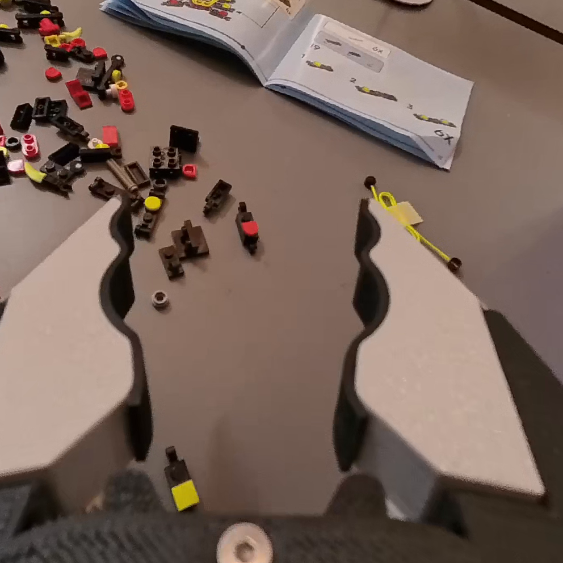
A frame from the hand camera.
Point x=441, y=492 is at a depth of 6.7 cm.
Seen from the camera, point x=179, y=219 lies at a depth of 23.6 cm.
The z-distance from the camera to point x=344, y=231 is 25.9 cm.
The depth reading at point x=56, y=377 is 7.4 cm.
